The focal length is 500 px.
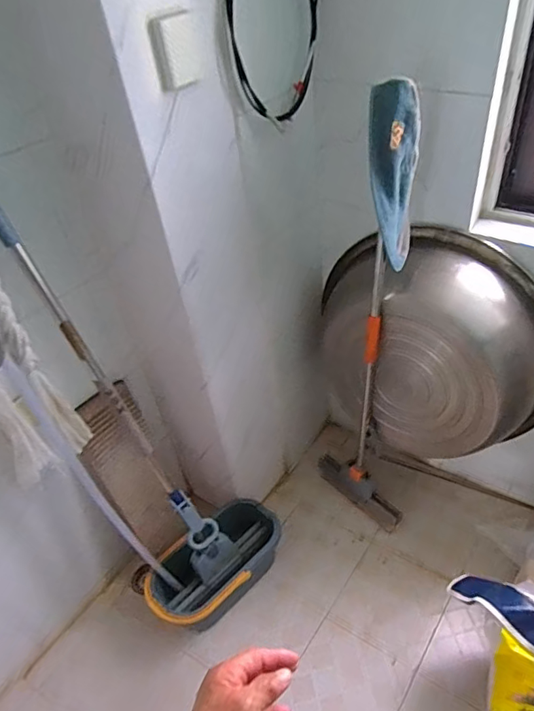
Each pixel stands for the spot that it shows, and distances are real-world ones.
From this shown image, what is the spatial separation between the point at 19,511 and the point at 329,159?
125.7 cm

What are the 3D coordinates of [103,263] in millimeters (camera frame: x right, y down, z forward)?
(-393, -216, 1304)

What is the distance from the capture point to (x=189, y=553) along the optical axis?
4.997ft

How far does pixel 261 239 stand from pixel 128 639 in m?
1.260

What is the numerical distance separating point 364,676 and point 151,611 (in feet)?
2.193

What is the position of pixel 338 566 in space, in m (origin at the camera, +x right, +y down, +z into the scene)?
(0.242, 0.714, 1.606)

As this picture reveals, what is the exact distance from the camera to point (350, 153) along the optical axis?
1.437 meters

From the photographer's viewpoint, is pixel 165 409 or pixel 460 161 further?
pixel 165 409

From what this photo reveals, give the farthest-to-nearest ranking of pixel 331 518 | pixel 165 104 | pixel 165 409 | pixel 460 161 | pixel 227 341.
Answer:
pixel 331 518
pixel 165 409
pixel 227 341
pixel 460 161
pixel 165 104

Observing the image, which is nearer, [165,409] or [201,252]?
[201,252]

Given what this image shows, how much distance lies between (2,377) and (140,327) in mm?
434

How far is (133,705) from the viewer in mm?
1393

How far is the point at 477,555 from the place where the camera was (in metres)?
1.551

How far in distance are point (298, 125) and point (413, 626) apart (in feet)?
4.790

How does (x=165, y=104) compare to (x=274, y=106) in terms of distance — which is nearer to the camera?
(x=165, y=104)

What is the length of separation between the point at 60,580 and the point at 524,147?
70.06 inches

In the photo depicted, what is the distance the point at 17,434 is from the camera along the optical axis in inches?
44.47

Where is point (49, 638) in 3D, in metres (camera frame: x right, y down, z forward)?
(-0.678, 0.891, 1.558)

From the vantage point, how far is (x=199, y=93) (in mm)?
1072

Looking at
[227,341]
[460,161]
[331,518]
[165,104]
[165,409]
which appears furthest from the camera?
[331,518]

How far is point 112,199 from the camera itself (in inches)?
46.11

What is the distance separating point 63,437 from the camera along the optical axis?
4.048 feet

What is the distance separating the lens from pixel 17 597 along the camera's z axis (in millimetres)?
1439
